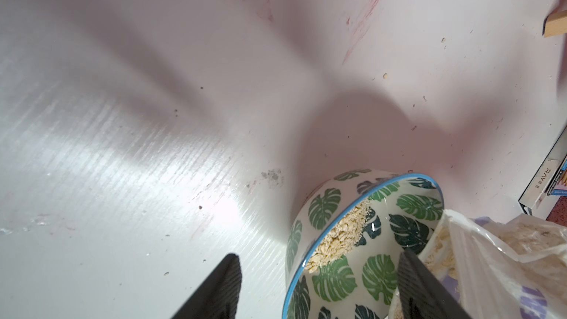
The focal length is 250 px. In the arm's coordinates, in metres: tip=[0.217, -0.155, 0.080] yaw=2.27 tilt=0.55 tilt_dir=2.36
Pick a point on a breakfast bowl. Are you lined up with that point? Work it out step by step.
Breakfast bowl: pixel (322, 211)
Spot straight below the gripper: (259, 170)
Offset right in the picture ~ 0.020 m
Offset up in the picture ~ -0.009 m
Picture right, in the arm's axes = (cos(yaw), sin(yaw)) = (cos(2.27), sin(2.27)) = (-0.644, 0.765)
Picture up, in the arm's axes = (-sin(yaw), cos(yaw)) = (-0.765, -0.644)
Move = offset right * picture right + offset up * picture up = 0.020 * (-0.644, 0.765) + (-0.009) * (-0.765, -0.644) = (-0.006, 0.021) m
Goal = tip + move = (0.217, -0.155) + (-0.006, 0.021) = (0.211, -0.134) m
Length of the move = sqrt((-0.006)**2 + 0.021**2) = 0.022 m
Lined up (within 0.02 m)? 0.022 >= 0.02, so no
